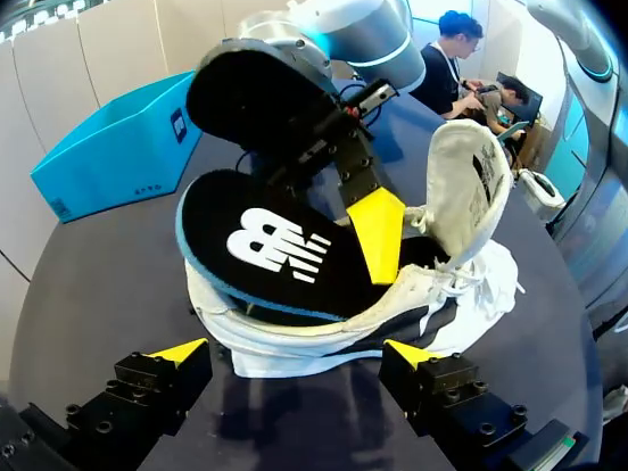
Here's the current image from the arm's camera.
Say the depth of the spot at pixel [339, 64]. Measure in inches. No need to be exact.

66

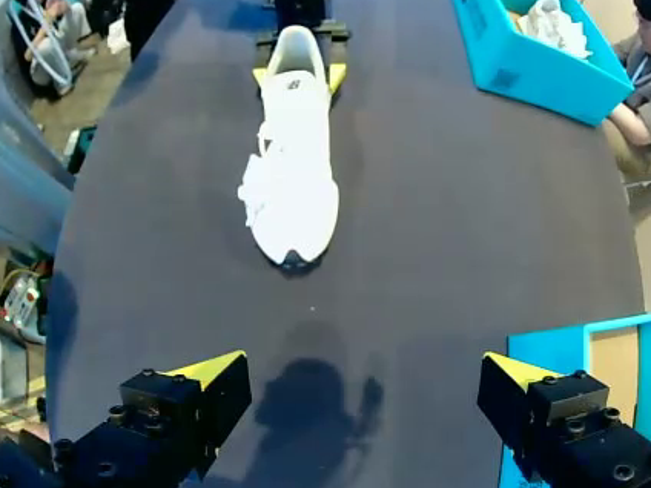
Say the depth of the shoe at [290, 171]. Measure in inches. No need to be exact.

13

